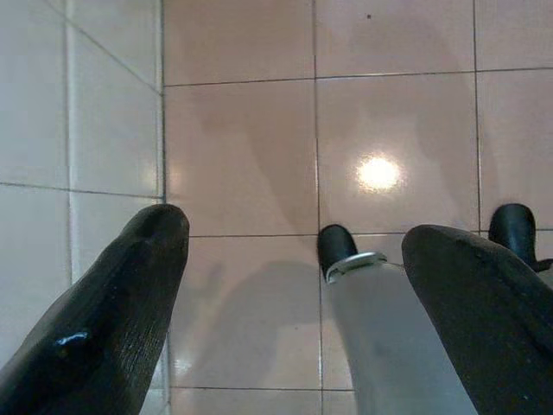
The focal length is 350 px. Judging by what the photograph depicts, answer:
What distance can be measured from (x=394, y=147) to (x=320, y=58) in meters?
0.210

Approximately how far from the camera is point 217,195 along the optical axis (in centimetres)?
65.7

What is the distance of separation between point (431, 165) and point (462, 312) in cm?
60.6

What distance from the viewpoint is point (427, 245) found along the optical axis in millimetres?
93

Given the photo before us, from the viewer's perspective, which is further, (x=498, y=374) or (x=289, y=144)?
(x=289, y=144)

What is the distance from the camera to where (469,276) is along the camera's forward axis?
7.5 cm

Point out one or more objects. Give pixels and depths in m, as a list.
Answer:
- white tiled wall (104, 104): 0.470 m

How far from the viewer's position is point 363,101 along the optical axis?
2.083 feet

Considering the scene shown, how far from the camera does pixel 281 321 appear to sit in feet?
2.140

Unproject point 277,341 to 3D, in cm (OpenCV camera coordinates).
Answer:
(-0.2, 25.1, 65.4)

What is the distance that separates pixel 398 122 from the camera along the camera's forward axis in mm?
631

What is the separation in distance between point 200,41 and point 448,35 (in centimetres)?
45.2

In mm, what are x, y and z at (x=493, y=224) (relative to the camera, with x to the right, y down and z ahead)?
(384, 31, 624)

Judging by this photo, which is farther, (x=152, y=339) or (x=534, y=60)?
(x=534, y=60)

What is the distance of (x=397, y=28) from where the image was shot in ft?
2.063

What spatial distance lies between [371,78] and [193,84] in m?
0.328

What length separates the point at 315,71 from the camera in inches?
25.18

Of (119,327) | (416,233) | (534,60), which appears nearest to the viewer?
(119,327)
